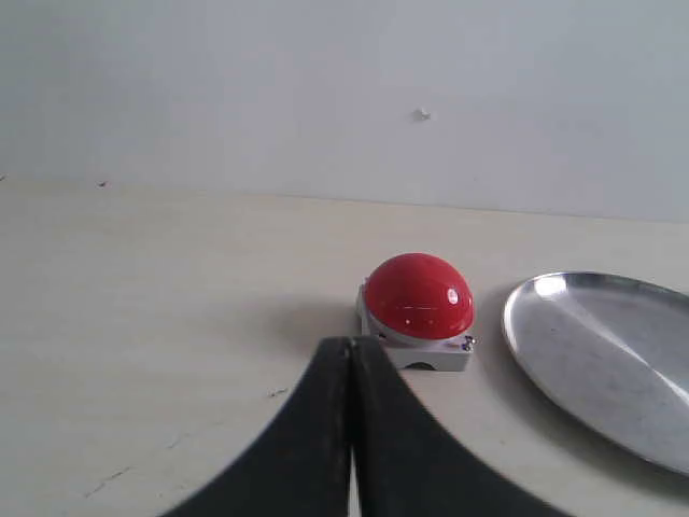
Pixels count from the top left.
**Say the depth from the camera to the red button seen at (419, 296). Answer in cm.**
39.1 cm

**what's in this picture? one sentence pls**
A wrist-camera view of a light tabletop with a big red button on a white base, a shiny metal plate at the right, and dark gripper fingers at the bottom.

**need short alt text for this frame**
A red dome button on a white base next to a silver metal plate on a pale tabletop.

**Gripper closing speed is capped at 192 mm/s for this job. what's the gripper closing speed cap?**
192 mm/s

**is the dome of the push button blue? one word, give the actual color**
Red

